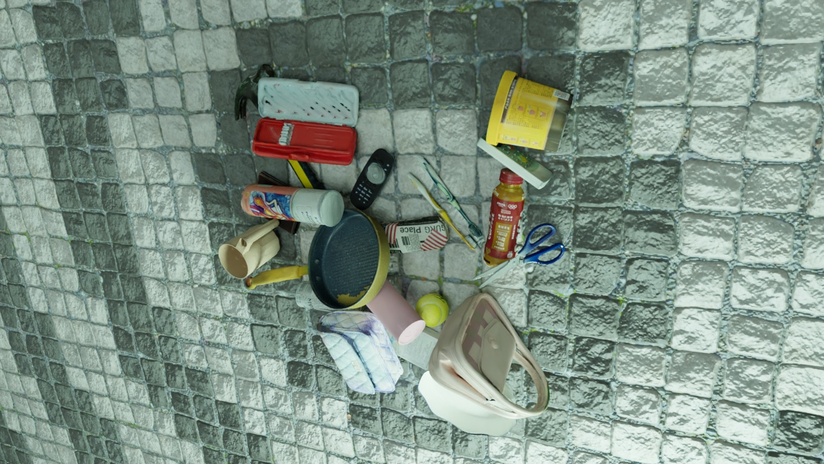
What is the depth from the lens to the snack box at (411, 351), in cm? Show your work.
Opposite edges: (388, 334), (439, 334)
Physical size across the line of sight ≈ 10.5 cm
Size in pixels = 439 - 388 = 51 px
Focal length ≈ 590 px
Distance = focal length · physical size / size in pixels = 590 · 10.5 / 51 = 121.5 cm
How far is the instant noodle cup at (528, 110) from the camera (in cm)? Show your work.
Opposite edges: (513, 71), (493, 145)
Physical size across the line of sight ≈ 12.2 cm
Size in pixels = √((513 - 493)² + (145 - 71)²) = 77 px
Distance = focal length · physical size / size in pixels = 590 · 12.2 / 77 = 93.5 cm
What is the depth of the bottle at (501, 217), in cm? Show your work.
Opposite edges: (509, 168), (494, 266)
Physical size across the line of sight ≈ 17.5 cm
Size in pixels = √((509 - 494)² + (266 - 168)²) = 99 px
Distance = focal length · physical size / size in pixels = 590 · 17.5 / 99 = 104.3 cm
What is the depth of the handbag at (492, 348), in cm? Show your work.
Opposite edges: (465, 299), (540, 414)
Physical size across the line of sight ≈ 25.1 cm
Size in pixels = √((540 - 465)² + (414 - 299)²) = 137 px
Distance = focal length · physical size / size in pixels = 590 · 25.1 / 137 = 108.1 cm
